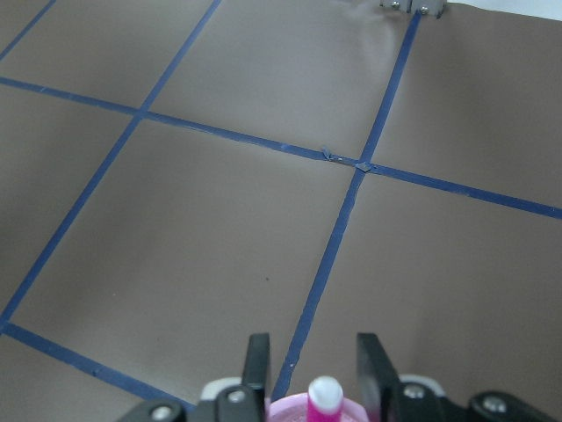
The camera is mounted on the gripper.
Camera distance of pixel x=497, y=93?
39.5 cm.
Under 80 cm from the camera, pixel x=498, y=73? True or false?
True.
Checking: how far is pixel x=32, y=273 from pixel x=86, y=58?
27.6 cm.
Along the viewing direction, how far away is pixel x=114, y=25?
51.8 cm.
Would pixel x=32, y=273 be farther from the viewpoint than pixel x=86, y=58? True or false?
False.
